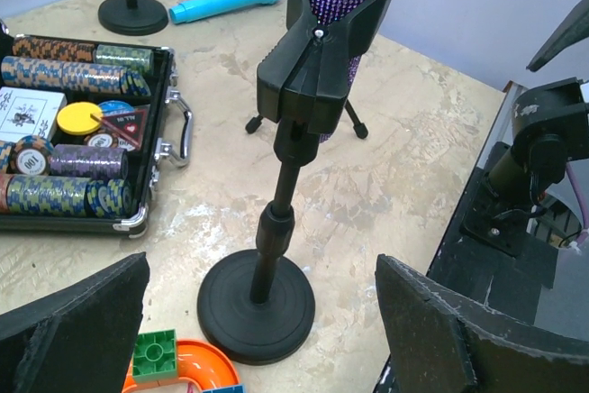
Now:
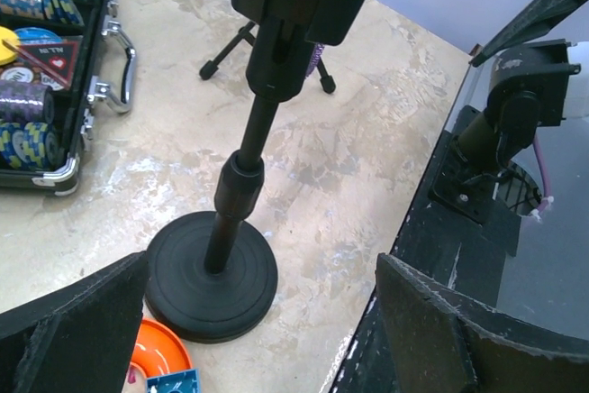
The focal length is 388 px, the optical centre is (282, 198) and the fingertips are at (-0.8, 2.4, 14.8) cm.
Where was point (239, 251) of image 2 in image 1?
[280, 284]
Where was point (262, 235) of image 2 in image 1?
[301, 270]
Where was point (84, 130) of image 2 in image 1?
[151, 183]
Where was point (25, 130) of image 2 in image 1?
[108, 186]
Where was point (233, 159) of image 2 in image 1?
[269, 208]
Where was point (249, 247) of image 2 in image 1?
[289, 280]
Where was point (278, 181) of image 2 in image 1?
[316, 221]
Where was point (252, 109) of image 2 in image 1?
[280, 171]
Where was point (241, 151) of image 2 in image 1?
[275, 202]
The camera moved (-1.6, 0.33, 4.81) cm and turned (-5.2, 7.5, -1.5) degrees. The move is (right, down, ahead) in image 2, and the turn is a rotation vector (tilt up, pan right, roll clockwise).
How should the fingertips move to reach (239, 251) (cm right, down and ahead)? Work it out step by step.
Same point in image 1: (280, 284)
Lens distortion: small
Without the rotation = (280, 284) rotated by (5.2, -7.5, 1.5) degrees = (228, 248)
Shift in x = 228 - 239 = -11 px
Pixels from centre = 228 - 282 = -54 px
Depth = (focal length * move right - pixels from centre * move ahead) / shift = (388 * (-1.6) - (-54) * 4.81) / (-11) = (-620.8 - (-259.74)) / (-11) = -361.06 / (-11) = 32.8 cm
Right of the camera = (x - centre x) * depth / focal length = (239 - 282) * 32.8 / 388 = -3.6 cm
Down from the camera = (y - centre y) * depth / focal length = (251 - 198) * 32.8 / 388 = 4.5 cm
From the fingertips = (right, down, depth) - fingertips = (-3.6, 4.5, 32.8) - (-0.8, 2.4, 14.8) = (-2.8, 2.1, 18.0) cm
Would the fingertips close on that exact spot? no
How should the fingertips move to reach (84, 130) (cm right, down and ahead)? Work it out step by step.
Same point in image 1: (151, 183)
Lens distortion: small, but the point shifts too little to triangulate reliably
Estimated depth ≈ 31.9 cm
Right of the camera ≈ -16.4 cm
Down from the camera ≈ -5.7 cm
From the fingertips = (right, down, depth) - fingertips = (-16.4, -5.7, 31.9) - (-0.8, 2.4, 14.8) = (-15.6, -8.1, 17.1) cm
Would the fingertips close on that exact spot? no
